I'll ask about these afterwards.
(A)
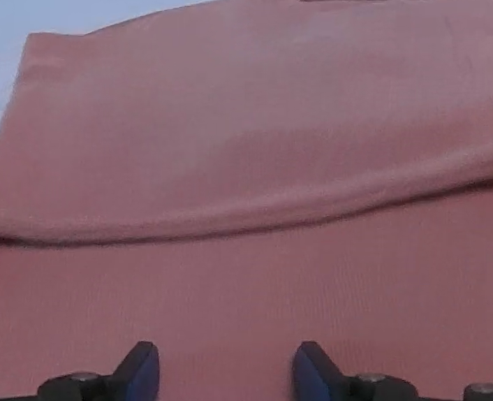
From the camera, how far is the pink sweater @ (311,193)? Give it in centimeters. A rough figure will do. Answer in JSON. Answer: {"result_cm": 20}
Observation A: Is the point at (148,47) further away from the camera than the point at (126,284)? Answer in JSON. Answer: {"result": true}
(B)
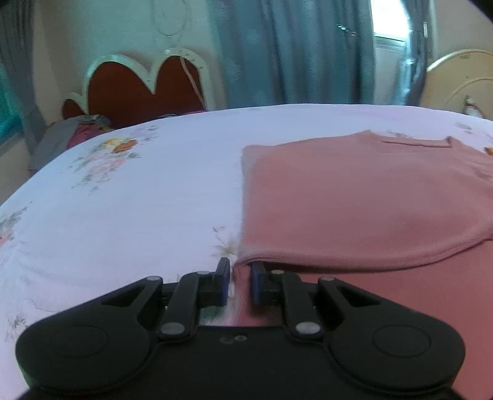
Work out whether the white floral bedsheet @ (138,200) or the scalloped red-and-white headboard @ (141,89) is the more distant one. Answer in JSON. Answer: {"result": "scalloped red-and-white headboard"}
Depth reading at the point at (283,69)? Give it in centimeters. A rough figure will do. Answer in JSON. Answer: {"result_cm": 108}
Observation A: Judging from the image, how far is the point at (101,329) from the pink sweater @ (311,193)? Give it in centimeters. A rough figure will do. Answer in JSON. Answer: {"result_cm": 9}
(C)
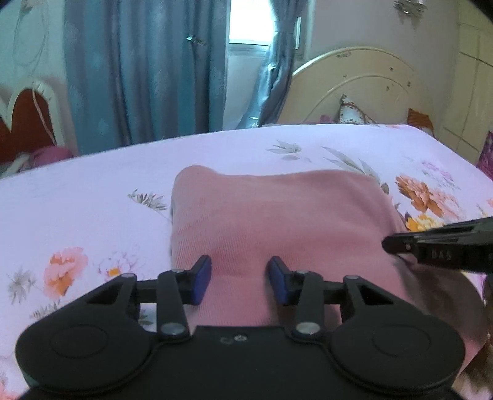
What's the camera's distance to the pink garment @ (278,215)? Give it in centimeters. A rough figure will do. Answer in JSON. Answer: {"result_cm": 20}
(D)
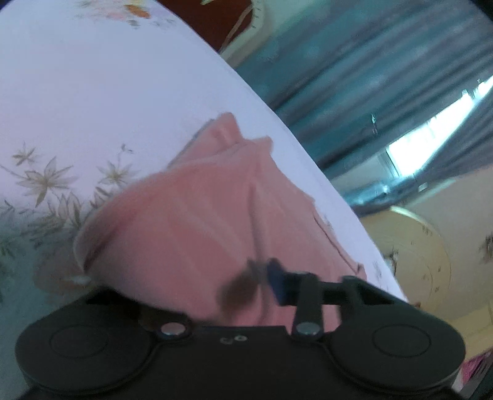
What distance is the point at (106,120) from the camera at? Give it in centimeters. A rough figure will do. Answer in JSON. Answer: {"result_cm": 12}
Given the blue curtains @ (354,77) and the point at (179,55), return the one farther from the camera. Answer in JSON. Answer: {"result": "blue curtains @ (354,77)"}
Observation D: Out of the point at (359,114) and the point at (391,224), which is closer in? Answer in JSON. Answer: {"result": "point at (359,114)"}
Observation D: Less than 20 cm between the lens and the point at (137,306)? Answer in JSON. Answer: {"result": true}
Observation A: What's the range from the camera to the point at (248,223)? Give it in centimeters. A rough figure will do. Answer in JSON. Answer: {"result_cm": 20}
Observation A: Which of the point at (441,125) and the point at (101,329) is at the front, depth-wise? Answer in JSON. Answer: {"result": "point at (101,329)"}
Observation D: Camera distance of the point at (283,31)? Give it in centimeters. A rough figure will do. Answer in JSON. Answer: {"result_cm": 95}
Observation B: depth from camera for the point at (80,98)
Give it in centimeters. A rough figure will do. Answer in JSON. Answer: {"result_cm": 134}
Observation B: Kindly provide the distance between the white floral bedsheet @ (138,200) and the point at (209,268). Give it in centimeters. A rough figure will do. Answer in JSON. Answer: {"result_cm": 14}
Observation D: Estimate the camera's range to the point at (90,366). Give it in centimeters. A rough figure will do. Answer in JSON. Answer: {"result_cm": 4}
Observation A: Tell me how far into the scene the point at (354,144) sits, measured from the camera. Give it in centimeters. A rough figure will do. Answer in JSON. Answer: {"result_cm": 22}
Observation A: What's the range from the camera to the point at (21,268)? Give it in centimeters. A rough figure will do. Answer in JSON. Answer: {"result_cm": 19}
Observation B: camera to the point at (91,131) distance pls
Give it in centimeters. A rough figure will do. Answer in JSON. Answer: {"result_cm": 121}
